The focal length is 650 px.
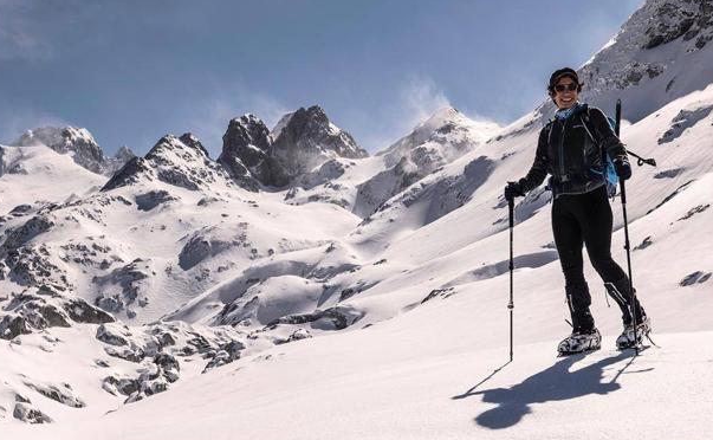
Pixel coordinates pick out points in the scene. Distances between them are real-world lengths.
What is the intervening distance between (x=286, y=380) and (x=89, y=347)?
45.1m

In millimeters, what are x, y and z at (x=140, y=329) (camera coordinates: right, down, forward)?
(-20703, 10468, 62454)

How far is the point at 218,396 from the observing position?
14211mm

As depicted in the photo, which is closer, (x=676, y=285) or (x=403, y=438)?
(x=403, y=438)

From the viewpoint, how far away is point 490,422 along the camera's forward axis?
13.7 feet

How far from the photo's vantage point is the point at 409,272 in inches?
2746

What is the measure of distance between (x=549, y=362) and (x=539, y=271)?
1606cm

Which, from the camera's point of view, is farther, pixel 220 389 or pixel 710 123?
pixel 710 123

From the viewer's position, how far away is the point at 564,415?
4098mm

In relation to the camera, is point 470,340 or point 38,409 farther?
point 38,409

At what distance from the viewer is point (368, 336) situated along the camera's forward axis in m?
18.4

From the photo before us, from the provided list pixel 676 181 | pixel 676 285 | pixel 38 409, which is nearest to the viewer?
pixel 676 285

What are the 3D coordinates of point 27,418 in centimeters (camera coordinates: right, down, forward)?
(-1452, 875, 2879)

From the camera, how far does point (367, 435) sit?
4287 mm

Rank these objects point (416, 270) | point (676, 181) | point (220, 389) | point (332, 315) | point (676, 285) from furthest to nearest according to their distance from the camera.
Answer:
point (416, 270) → point (332, 315) → point (676, 181) → point (220, 389) → point (676, 285)

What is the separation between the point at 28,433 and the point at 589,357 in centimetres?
1105

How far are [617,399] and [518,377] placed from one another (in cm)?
157

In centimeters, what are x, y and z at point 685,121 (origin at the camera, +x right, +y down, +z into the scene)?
(2873, -863, 5736)

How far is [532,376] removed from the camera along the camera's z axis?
5.70 m

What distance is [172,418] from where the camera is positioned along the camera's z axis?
509 inches

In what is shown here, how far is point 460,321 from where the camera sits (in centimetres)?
1814

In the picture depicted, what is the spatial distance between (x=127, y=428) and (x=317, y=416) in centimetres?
743

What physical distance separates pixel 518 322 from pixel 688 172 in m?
37.3
